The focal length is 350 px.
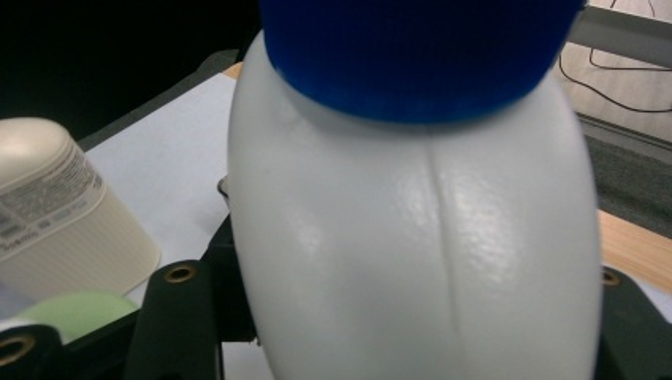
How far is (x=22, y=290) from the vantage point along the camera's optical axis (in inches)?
10.63

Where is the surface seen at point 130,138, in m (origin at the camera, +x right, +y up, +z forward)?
(-0.287, 0.072, 0.481)

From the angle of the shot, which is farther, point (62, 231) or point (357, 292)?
point (62, 231)

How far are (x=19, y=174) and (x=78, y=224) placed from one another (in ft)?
0.18

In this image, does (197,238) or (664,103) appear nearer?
(197,238)

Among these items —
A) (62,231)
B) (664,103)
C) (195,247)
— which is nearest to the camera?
(62,231)

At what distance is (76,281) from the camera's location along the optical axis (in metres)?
0.29

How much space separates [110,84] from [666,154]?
2176 mm

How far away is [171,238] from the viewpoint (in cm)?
37.7

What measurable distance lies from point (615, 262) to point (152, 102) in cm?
169.4

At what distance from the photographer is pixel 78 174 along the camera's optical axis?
0.807ft

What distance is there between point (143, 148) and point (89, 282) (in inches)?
8.80

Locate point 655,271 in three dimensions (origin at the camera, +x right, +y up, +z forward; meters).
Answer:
(0.336, -0.086, 0.360)

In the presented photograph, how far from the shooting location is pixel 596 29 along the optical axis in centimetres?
131.7

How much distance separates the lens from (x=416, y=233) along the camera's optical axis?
60 mm

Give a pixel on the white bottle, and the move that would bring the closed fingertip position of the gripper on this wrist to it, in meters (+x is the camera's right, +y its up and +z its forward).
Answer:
(412, 238), offset (0.005, -0.002, -0.052)

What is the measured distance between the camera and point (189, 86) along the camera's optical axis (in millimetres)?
1637

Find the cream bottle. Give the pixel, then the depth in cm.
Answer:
(62,206), 24.5 cm

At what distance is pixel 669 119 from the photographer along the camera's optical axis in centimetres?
140.7
